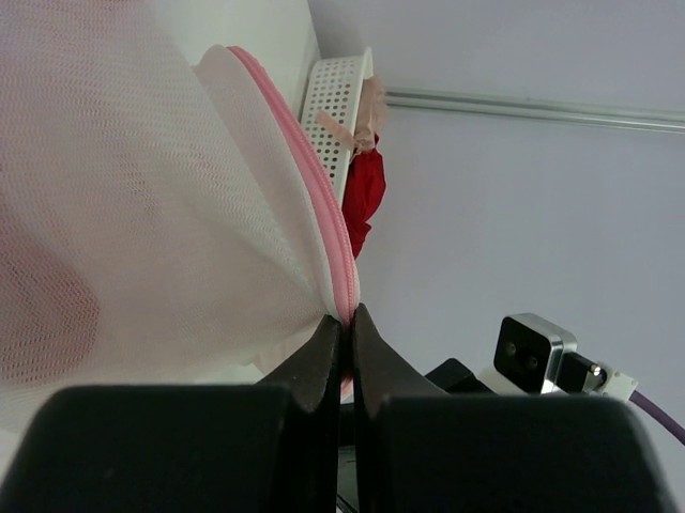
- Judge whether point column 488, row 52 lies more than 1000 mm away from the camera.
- No.
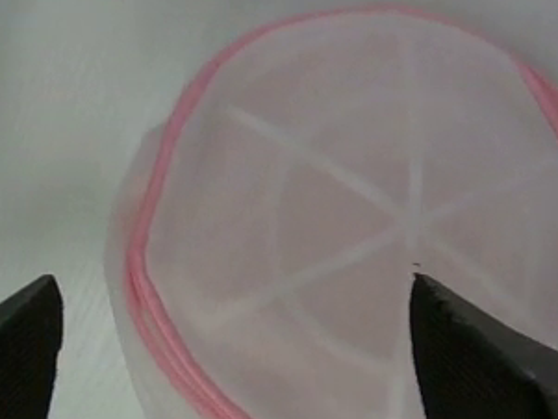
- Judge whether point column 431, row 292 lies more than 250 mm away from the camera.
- No.
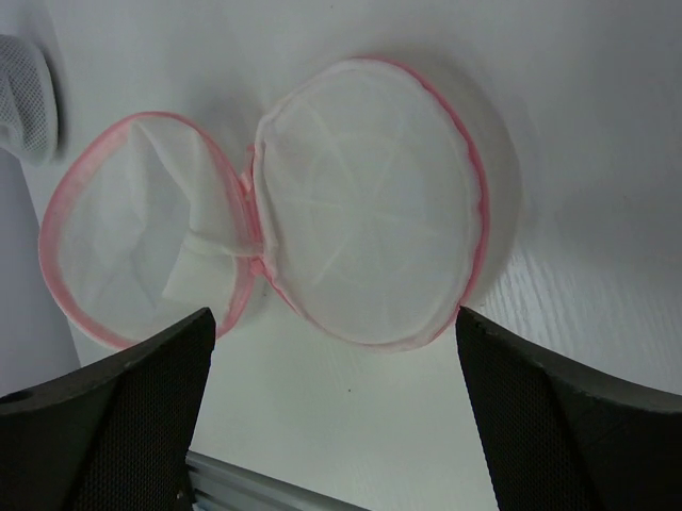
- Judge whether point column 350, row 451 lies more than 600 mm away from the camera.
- No.
